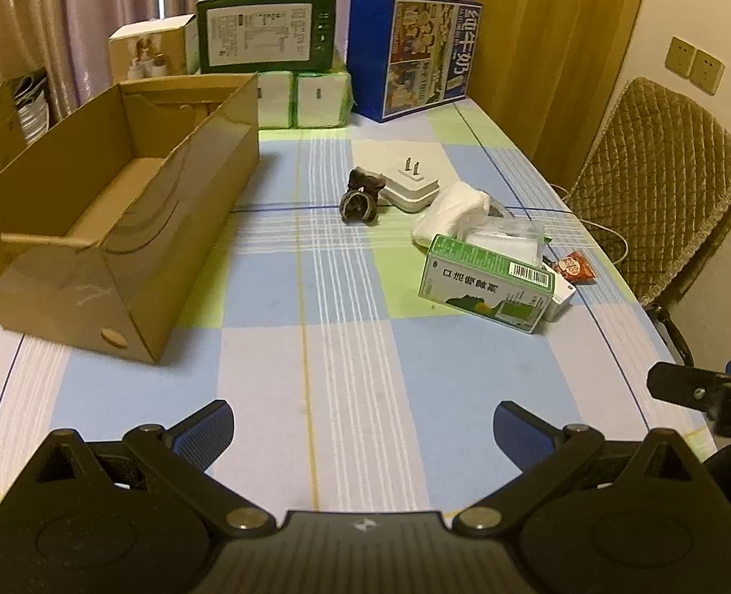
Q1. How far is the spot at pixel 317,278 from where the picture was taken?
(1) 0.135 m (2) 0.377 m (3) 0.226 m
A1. 2

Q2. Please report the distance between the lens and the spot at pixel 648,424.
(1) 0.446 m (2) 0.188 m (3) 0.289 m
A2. 3

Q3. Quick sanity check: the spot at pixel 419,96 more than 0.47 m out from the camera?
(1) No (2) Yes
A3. 2

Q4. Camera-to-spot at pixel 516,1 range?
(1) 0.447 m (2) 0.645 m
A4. 2

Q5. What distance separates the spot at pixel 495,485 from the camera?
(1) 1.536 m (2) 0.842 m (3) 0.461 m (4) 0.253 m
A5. 4

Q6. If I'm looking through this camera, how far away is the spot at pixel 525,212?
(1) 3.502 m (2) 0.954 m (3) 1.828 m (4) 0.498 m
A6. 4

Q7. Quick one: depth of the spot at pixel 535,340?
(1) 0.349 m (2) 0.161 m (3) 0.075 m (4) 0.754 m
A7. 1

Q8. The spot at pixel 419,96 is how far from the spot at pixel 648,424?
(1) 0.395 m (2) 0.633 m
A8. 2

